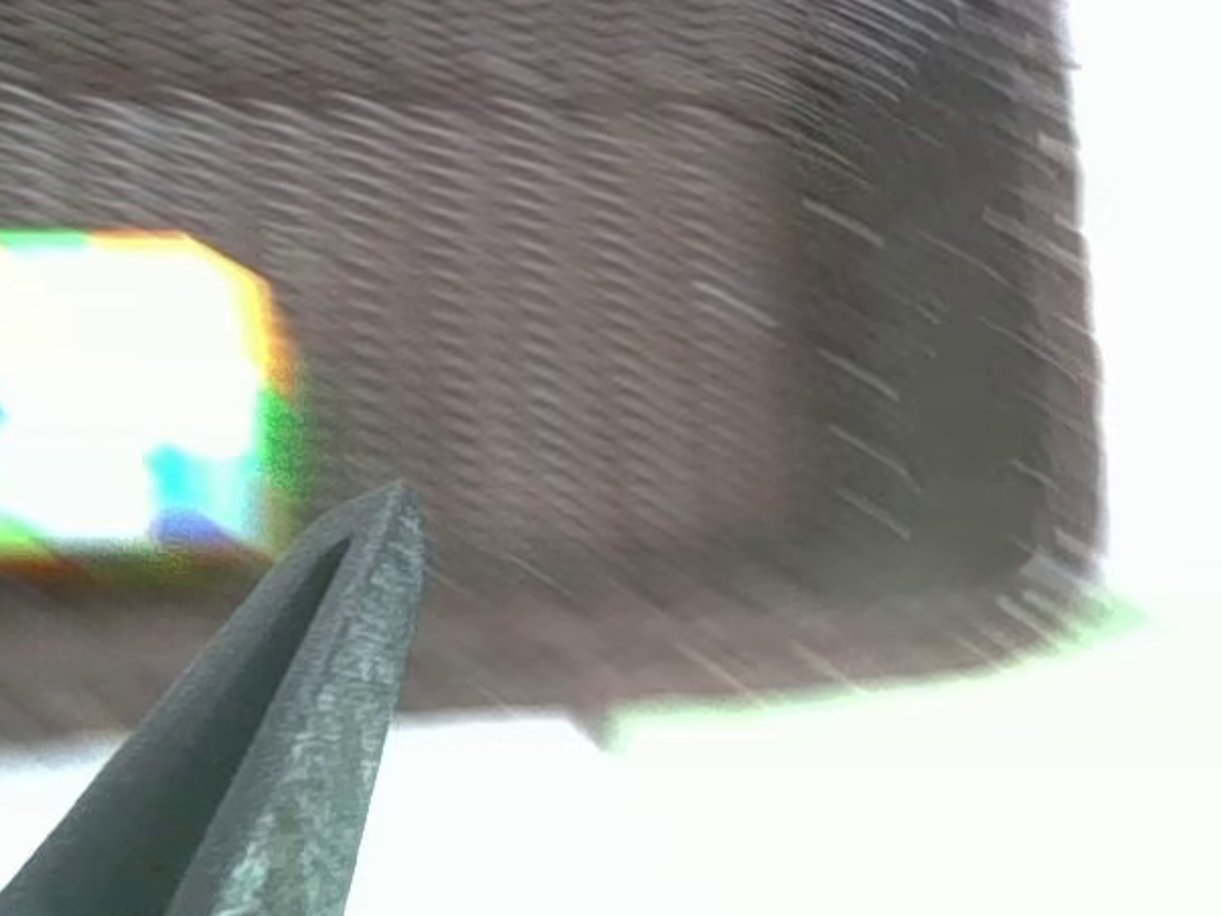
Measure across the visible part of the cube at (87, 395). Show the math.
Physical size: about 7.1 cm
Edges: (84, 579), (90, 231)
Size in the image = sqrt((90 - 84)^2 + (579 - 231)^2) = 348 px
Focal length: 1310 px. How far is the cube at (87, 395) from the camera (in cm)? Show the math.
Depth = focal length * physical size / size in the image = 1310 * 7.1 / 348 = 26.7 cm
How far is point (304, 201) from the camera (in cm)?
33.2
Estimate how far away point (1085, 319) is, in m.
0.27
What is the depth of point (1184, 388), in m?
0.39
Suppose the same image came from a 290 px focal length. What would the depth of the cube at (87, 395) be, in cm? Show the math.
Depth = focal length * physical size / size in the image = 290 * 7.1 / 348 = 5.9 cm
